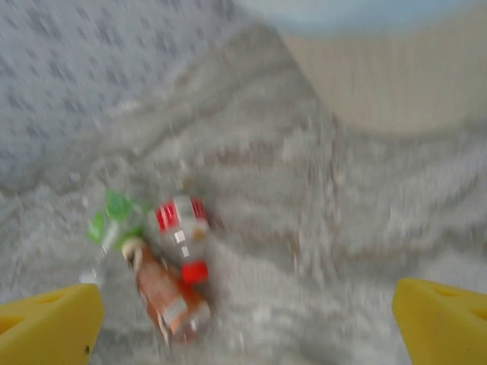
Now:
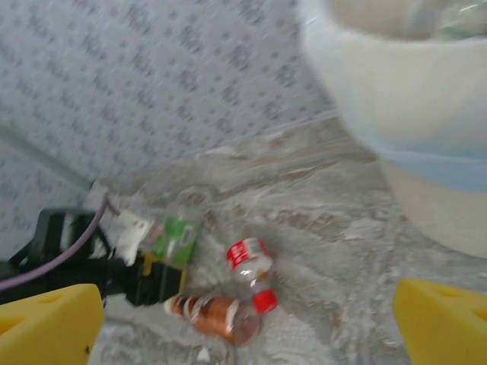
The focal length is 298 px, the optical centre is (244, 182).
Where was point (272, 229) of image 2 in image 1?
[202, 175]
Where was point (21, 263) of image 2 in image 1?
moved
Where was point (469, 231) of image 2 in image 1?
[406, 104]
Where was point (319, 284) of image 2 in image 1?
[268, 215]
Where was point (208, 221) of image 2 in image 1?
[131, 188]
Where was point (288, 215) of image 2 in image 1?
[215, 155]
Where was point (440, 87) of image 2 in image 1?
out of view
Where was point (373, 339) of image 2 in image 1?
[335, 252]
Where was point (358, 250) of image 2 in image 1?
[297, 168]
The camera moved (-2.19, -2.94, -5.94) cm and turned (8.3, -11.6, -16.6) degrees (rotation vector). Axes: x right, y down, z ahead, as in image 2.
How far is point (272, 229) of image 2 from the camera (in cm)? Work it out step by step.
In image 1: (202, 175)
Lens distortion: small
With the camera's turn undone = (202, 175) rotated by (-8.3, 11.6, 16.6) degrees = (259, 215)
Shift in y = 215 - 229 = -14 px
Pixels from centre = 215 - 182 = 33 px
Depth = (focal length * move down - pixels from centre * move ahead) / shift = (298 * (-2.94) - 33 * (-5.94)) / (-14) = (-876.12 - (-196.02)) / (-14) = -680.1 / (-14) = 48.6 cm
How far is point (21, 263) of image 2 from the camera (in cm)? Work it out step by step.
In image 1: it moved, so can't triangulate
Estimated depth ≈ 36.2 cm
